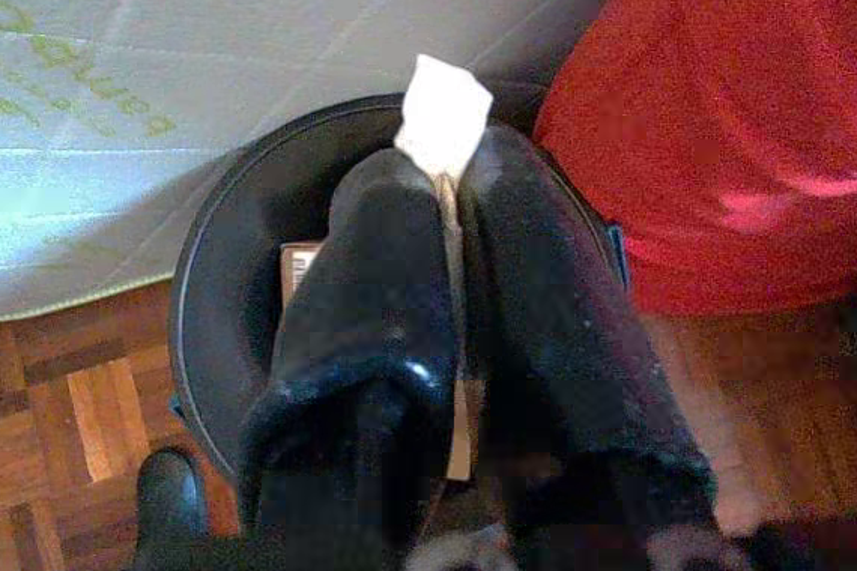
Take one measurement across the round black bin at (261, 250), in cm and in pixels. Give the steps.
Actual span ~ 21.4 cm
Edges: (184, 415), (328, 109)
Apparent span = sqrt((328 - 184)**2 + (415 - 109)**2) = 338 px
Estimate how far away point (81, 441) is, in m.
0.641
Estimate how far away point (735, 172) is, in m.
0.259
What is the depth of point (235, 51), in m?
0.293
